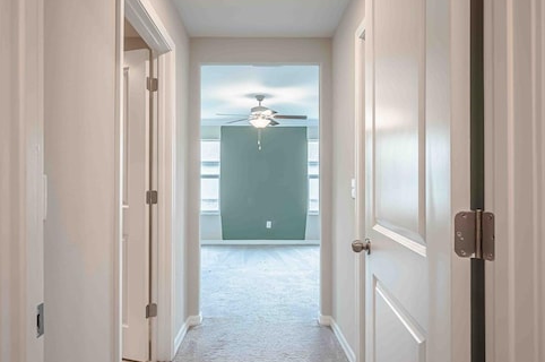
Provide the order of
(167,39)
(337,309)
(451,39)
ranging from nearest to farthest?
(451,39)
(167,39)
(337,309)

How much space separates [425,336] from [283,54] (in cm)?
308

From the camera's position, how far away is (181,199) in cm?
340

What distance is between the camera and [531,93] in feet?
2.57

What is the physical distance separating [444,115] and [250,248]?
7.78m

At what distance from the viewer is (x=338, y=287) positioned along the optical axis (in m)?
3.41

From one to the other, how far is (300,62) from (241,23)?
586 mm

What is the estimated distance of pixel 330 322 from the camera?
367 centimetres

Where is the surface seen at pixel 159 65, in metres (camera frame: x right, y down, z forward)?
(-0.72, -0.74, 2.97)

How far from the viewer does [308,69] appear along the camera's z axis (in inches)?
209

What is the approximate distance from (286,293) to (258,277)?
0.94 meters

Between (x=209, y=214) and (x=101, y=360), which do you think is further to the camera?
(x=209, y=214)

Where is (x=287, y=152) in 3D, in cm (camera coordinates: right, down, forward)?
(29, -56, 908)

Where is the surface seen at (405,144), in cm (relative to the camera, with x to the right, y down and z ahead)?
(33, -9, 117)

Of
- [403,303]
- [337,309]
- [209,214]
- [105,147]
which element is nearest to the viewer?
[403,303]

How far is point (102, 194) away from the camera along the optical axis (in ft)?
5.54

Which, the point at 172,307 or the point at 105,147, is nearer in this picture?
the point at 105,147

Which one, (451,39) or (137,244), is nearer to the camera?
(451,39)

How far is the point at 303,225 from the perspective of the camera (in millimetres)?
9137

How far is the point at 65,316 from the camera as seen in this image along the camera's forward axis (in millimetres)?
1348

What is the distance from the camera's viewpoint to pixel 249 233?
9195 millimetres

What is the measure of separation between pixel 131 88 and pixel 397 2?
83.1 inches

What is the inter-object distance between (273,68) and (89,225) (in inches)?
157
